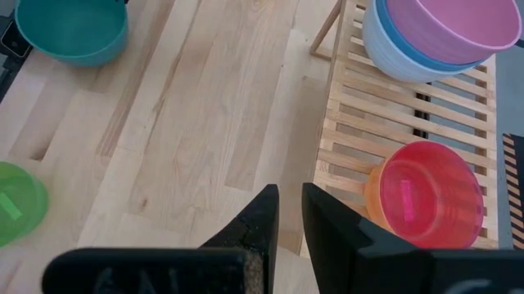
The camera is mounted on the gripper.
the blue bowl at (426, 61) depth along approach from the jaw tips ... 19.4 cm
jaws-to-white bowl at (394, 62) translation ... 13.8 cm right / 4.2 cm up / 21.8 cm forward
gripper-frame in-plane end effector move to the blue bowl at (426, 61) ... 16.0 cm right / 4.4 cm up
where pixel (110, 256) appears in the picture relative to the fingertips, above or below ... below
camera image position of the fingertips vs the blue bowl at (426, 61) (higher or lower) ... lower
